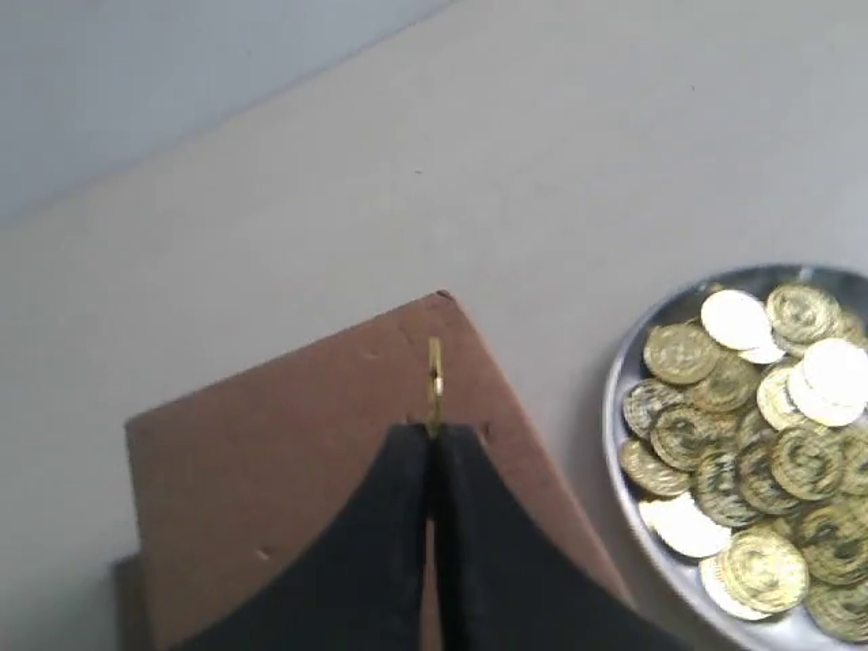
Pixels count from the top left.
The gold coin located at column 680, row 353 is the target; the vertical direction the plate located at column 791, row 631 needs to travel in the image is up.
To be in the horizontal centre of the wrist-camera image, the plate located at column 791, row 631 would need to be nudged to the left.
